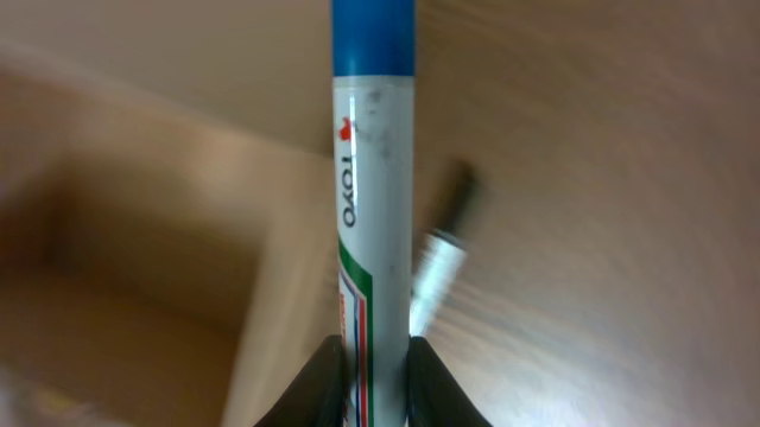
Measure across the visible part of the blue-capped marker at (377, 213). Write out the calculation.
Real size ~ 1.4 cm
Endpoints: (337, 213), (411, 213)
Size in pixels = 411 - 337 = 74 px
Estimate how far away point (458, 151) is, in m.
0.22
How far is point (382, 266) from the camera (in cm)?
7.3
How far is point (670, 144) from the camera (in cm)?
20.6
